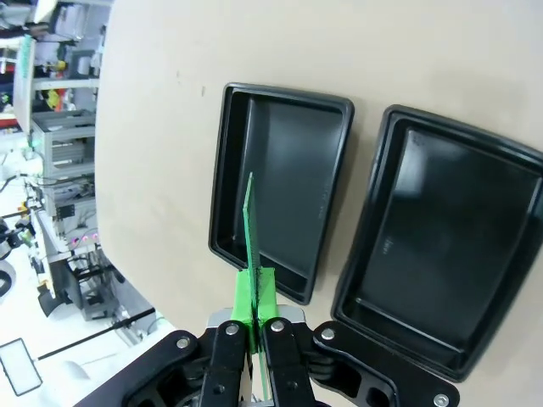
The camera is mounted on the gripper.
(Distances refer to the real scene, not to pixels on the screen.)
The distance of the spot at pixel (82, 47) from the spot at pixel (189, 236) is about 367.7 cm.
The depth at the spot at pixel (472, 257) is 20.2 cm.
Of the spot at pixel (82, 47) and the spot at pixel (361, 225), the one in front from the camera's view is the spot at pixel (361, 225).
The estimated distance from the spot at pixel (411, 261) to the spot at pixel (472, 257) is 5.2 cm.
